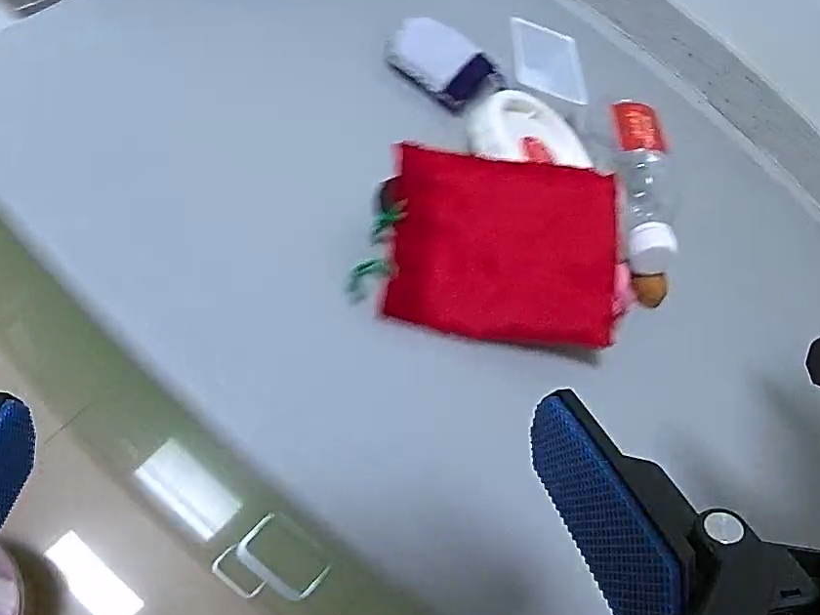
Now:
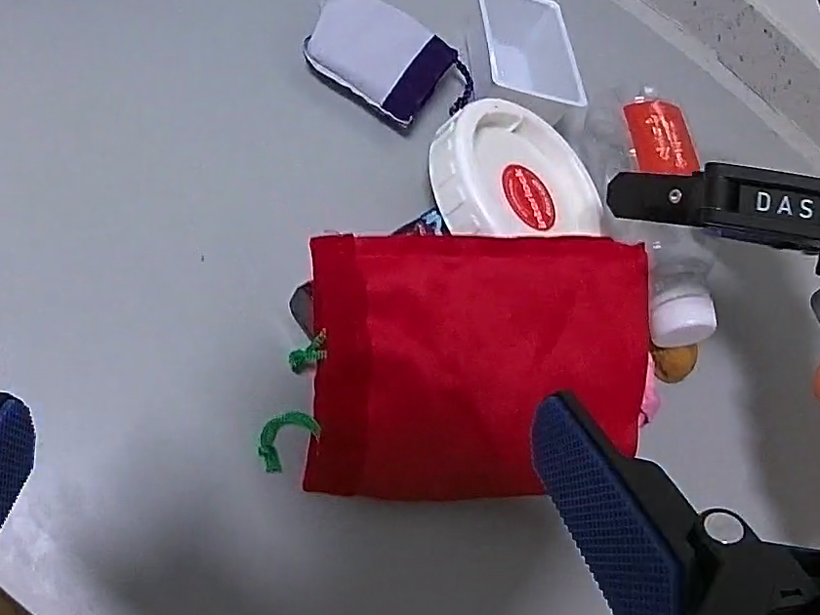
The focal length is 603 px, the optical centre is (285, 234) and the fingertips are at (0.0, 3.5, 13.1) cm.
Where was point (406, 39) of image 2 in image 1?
[461, 51]
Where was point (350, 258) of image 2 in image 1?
[423, 160]
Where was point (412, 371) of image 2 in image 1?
[460, 236]
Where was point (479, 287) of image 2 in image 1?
[506, 195]
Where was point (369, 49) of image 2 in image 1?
[434, 54]
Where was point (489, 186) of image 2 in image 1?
[512, 143]
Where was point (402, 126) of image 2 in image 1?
[453, 106]
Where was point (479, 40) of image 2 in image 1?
[513, 59]
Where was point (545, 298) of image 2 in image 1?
[550, 208]
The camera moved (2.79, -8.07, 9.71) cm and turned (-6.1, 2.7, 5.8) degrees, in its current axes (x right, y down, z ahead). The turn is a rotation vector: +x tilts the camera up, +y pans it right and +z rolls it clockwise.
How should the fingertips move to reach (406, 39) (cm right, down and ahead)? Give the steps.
Match in image 1: (461, 51)
Lens distortion: too large to triangulate
Estimated depth ~ 28.0 cm
Right of the camera ~ 5.9 cm
Down from the camera ~ -9.5 cm
From the fingertips = (right, down, depth) - fingertips = (5.9, -9.5, 28.0) - (0.0, 3.5, 13.1) = (5.9, -13.0, 14.9) cm
Between the fingers? no
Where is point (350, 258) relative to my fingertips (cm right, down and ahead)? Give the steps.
Match in image 1: (423, 160)
Lens distortion: small
With the camera's turn undone = (423, 160) rotated by (6.1, -2.7, -5.8) degrees = (384, 82)
Shift in y = 82 - 258 = -176 px
Pixels from centre = 82 - 234 = -152 px
Depth = (focal length * move down - pixels from centre * move ahead) / shift = (603 * (-8.07) - (-152) * 9.71) / (-176) = (-4866.21 - (-1475.92)) / (-176) = -3390.29 / (-176) = 19.3 cm
Right of the camera = (x - centre x) * depth / focal length = (350 - 285) * 19.3 / 603 = 2.1 cm
Down from the camera = (y - centre y) * depth / focal length = (258 - 234) * 19.3 / 603 = 0.8 cm
From the fingertips = (right, down, depth) - fingertips = (2.1, 0.8, 19.3) - (0.0, 3.5, 13.1) = (2.1, -2.7, 6.2) cm
Between the fingers? no
